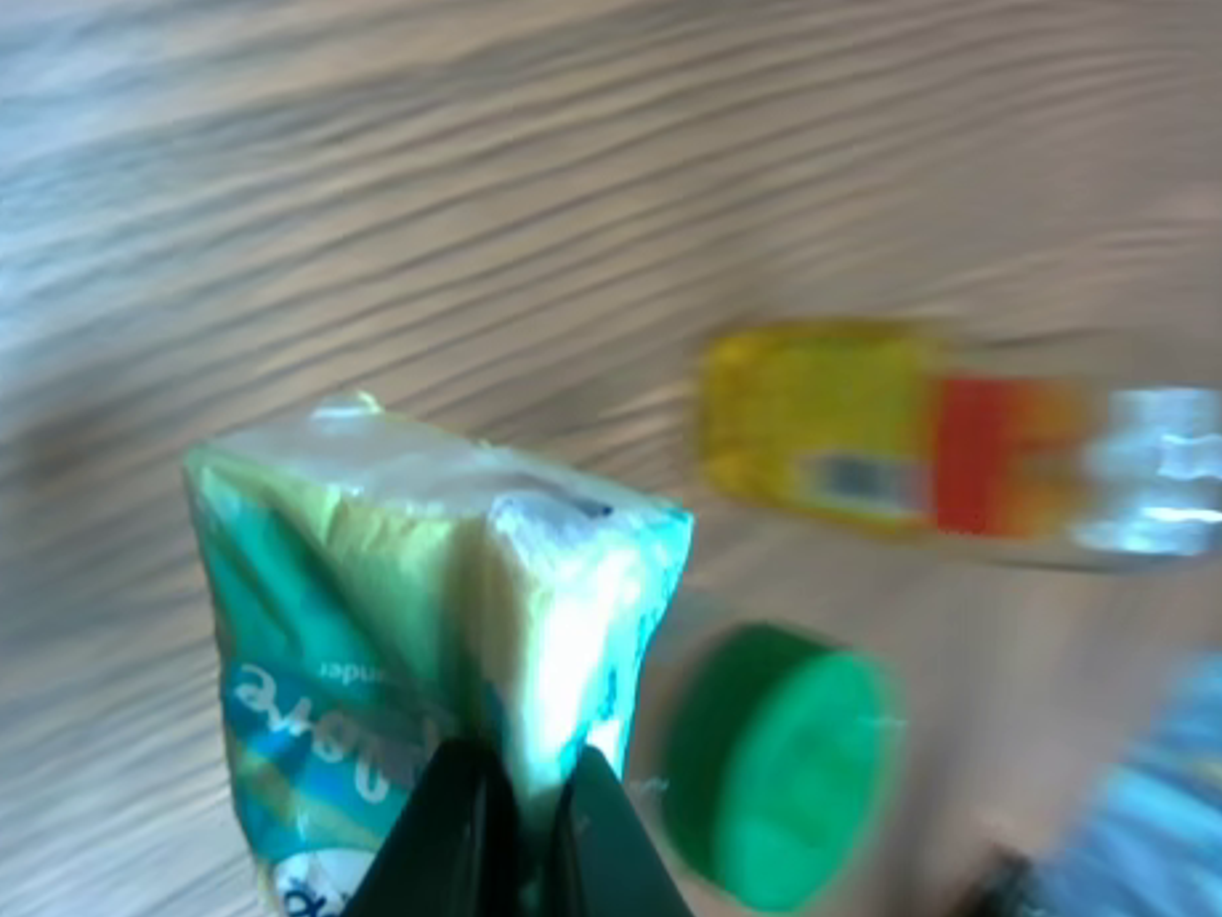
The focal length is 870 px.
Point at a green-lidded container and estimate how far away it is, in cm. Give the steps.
Location: (787, 726)
Edge pixels: (715, 882), (832, 647)
Apparent size = sqrt((832 - 715)^2 + (882 - 647)^2) = 263 px
Real size: about 5.9 cm
Depth = focal length * real size / apparent size = 870 * 5.9 / 263 = 19.5 cm
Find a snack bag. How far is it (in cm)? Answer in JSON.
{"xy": [444, 572], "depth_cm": 8.5}
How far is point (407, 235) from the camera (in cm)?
20.5
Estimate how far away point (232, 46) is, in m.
0.173
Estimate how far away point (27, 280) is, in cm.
15.8
